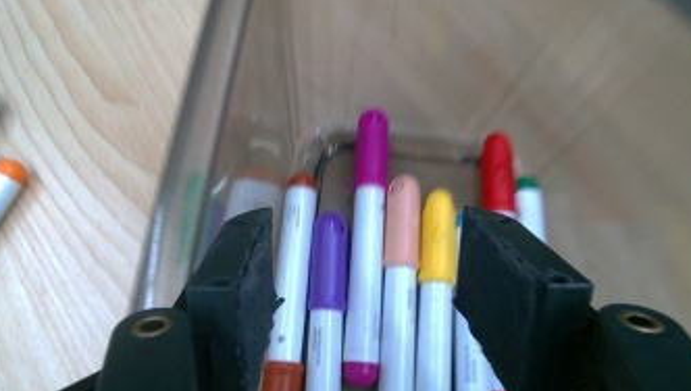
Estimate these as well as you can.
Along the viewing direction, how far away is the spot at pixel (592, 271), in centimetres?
23.3 centimetres
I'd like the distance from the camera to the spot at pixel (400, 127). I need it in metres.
0.254 metres
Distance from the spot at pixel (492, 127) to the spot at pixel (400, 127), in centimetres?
4.8 centimetres
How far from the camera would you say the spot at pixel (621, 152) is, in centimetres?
26.2 centimetres
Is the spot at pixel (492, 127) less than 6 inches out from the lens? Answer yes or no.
no
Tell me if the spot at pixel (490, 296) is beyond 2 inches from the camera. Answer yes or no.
yes
